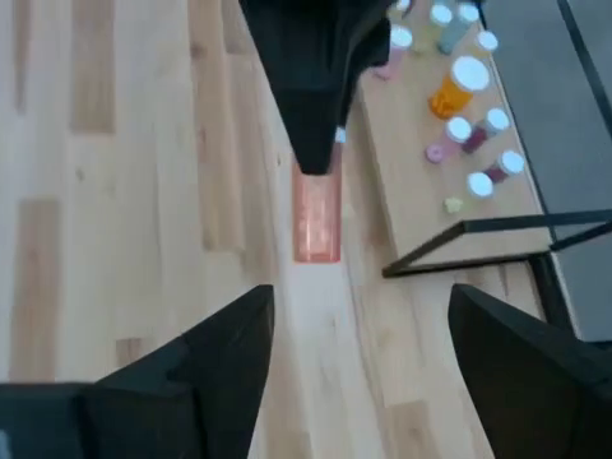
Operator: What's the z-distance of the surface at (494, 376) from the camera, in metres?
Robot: 0.082 metres
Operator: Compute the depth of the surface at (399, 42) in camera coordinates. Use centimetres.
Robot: 46.0 centimetres
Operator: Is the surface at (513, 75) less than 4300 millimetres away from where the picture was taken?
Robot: yes
